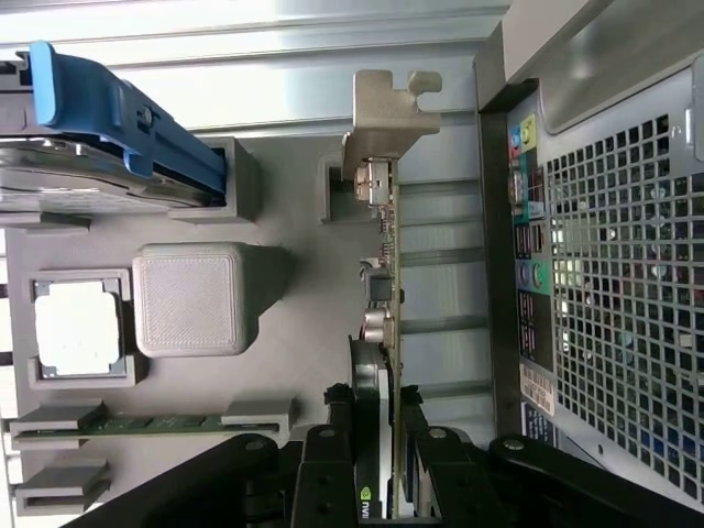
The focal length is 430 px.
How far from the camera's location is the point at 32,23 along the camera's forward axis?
247mm

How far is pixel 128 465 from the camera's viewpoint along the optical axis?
0.822 ft

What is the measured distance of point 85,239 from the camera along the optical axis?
242 millimetres

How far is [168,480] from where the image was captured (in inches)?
3.38

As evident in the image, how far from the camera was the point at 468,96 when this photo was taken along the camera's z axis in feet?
0.815

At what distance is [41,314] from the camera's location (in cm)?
22.9

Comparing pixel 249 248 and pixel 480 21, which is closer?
pixel 249 248

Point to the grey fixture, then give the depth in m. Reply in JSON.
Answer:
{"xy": [298, 364], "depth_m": 0.252}

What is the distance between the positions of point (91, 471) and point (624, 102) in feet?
1.013

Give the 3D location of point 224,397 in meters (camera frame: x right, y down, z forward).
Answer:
(-0.073, 0.074, 0.250)

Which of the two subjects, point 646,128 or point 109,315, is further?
point 109,315

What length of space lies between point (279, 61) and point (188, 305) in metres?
0.191

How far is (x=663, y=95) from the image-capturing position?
0.410 ft

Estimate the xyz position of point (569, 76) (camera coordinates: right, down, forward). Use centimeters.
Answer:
(9.5, -8.4, 18.6)

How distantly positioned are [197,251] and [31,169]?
0.151ft

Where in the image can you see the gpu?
(385, 298)

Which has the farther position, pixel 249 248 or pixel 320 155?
pixel 320 155

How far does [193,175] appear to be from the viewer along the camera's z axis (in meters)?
0.165

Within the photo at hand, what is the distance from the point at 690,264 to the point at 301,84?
207mm
